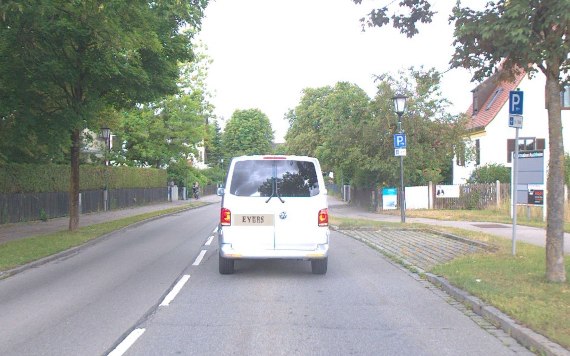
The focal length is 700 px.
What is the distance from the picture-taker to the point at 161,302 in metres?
9.29

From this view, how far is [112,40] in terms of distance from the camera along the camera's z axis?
1606 cm

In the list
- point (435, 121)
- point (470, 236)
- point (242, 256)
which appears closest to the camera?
point (242, 256)

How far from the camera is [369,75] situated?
3068 centimetres

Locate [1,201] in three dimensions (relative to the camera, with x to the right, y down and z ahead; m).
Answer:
(-9.75, 0.78, 24.11)

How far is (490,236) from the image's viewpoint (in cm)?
1690

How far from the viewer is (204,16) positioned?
42.8 ft

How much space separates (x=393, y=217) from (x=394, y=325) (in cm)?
2005

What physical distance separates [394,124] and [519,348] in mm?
24037

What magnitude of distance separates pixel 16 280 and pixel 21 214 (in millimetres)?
14466

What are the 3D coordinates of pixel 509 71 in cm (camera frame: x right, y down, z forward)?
(361, -164, 1119)

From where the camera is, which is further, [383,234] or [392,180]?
[392,180]

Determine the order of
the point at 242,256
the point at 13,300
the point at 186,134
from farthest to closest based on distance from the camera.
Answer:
the point at 186,134, the point at 242,256, the point at 13,300

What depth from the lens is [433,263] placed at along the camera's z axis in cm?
1319

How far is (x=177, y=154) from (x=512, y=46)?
4268 cm

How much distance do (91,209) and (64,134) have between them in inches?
560

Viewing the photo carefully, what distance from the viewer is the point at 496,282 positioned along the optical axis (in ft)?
32.1

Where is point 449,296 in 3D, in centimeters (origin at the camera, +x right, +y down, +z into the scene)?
(230, 158, 976)

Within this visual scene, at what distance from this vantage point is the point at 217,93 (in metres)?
52.3

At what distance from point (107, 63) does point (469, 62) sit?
36.5 ft

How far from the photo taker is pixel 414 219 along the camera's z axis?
25.7 m

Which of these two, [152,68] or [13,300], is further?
[152,68]

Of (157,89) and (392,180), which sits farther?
(392,180)
